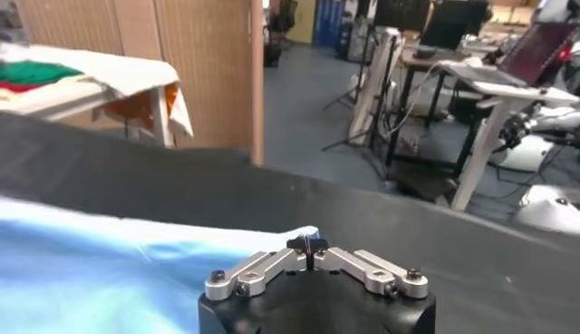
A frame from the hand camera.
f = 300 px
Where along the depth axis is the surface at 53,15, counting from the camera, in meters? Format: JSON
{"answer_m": 1.754}

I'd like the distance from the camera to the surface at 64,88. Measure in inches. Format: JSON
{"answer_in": 31.2}

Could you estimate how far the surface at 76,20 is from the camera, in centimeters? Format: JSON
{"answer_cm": 179.1}

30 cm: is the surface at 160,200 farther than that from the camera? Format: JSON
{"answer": true}

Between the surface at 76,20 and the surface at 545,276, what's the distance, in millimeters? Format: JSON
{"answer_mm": 2392}

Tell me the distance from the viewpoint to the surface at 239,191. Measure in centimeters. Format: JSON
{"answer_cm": 42.7}

